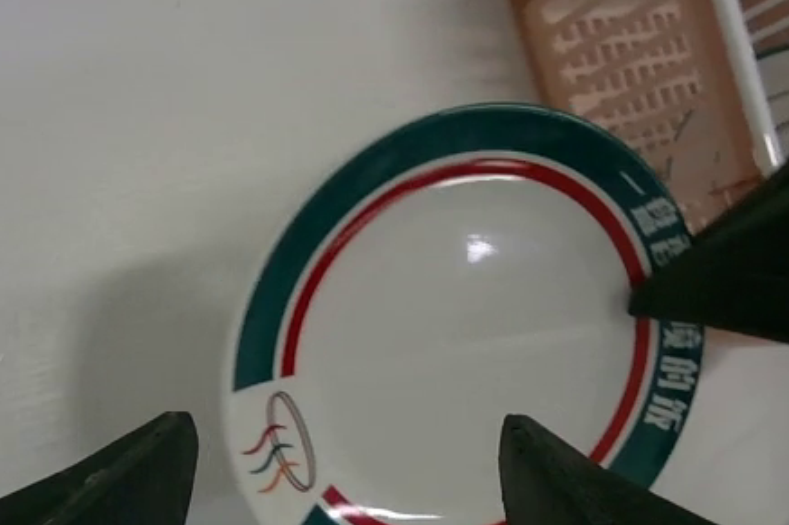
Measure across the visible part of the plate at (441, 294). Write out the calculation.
Actual span ~ 18.8 cm
Opposite edges: (258, 519), (663, 190)
Span in the image = sqrt((663 - 258)**2 + (519 - 190)**2) = 522 px
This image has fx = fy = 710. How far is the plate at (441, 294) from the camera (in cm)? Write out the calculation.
Depth = focal length * actual span / span in the image = 710 * 18.8 / 522 = 25.6 cm
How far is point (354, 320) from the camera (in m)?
0.247
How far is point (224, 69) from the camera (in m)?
0.411
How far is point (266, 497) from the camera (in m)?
0.231
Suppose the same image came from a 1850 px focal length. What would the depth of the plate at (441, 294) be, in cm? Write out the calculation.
Depth = focal length * actual span / span in the image = 1850 * 18.8 / 522 = 66.6 cm
